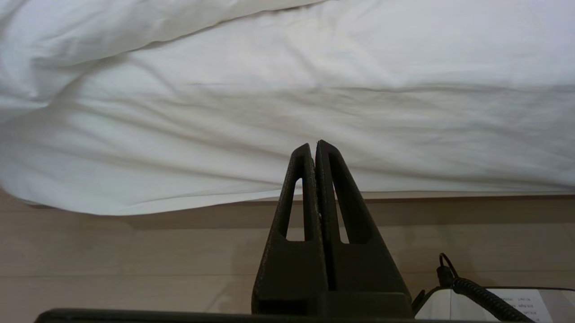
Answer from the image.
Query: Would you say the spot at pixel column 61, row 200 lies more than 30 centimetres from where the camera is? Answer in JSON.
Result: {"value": true}
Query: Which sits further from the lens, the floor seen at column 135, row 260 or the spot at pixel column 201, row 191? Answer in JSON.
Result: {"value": "floor seen at column 135, row 260"}
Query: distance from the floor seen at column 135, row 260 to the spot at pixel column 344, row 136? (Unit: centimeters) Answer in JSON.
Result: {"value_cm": 68.0}
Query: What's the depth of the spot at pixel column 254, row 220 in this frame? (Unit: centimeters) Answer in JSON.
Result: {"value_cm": 83.9}
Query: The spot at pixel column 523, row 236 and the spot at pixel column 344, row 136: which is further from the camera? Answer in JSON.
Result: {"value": "spot at pixel column 523, row 236"}
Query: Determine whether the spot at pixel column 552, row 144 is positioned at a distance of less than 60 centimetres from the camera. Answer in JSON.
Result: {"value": true}
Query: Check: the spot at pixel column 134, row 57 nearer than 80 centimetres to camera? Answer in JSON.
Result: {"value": true}
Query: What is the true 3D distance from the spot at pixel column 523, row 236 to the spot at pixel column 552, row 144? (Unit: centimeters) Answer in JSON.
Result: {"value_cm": 50.3}
